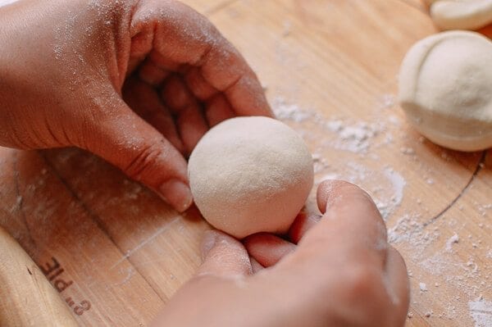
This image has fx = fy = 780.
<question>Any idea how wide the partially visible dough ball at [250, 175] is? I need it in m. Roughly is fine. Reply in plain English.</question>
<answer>It measures about 0.05 m.</answer>
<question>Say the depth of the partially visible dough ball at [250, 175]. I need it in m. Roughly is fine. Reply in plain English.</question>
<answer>The partially visible dough ball at [250, 175] sits about 0.35 m away.</answer>
